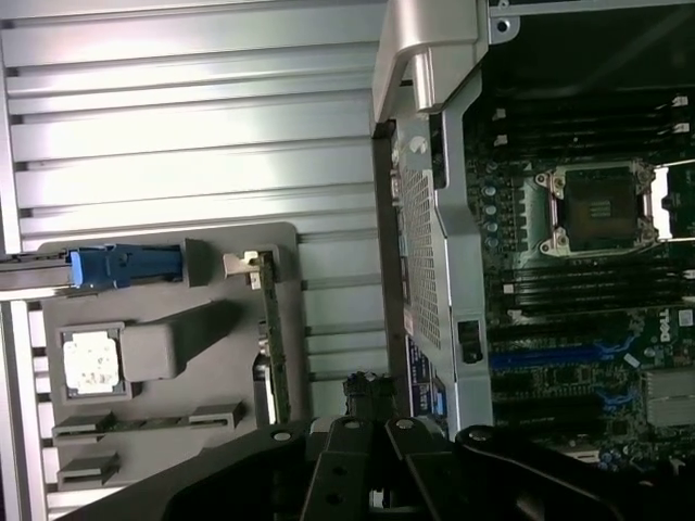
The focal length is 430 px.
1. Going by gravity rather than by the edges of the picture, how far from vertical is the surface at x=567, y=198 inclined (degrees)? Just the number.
89
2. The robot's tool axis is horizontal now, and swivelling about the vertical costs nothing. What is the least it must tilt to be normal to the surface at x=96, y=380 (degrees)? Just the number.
85
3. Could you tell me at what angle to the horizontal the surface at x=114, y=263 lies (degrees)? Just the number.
83
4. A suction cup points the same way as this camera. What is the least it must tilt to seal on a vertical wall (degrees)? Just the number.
89
